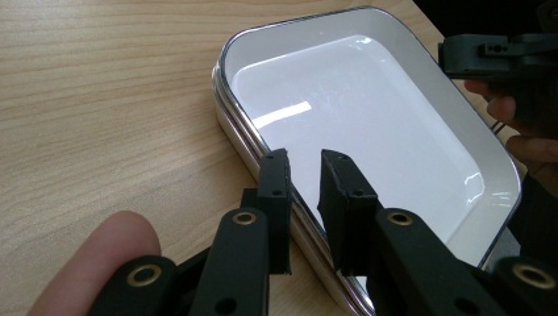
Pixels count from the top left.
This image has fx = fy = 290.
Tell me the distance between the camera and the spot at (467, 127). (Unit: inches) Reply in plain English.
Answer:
I'd estimate 8.3 inches.
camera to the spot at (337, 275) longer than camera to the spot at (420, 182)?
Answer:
No.
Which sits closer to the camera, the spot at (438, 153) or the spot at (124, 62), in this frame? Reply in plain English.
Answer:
Looks like the spot at (124, 62).
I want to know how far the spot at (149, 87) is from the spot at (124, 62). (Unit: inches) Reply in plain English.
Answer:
It comes to 0.7 inches.
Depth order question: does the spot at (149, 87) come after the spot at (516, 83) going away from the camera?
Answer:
No.
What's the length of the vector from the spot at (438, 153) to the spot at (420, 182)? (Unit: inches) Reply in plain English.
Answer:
~1.3 inches
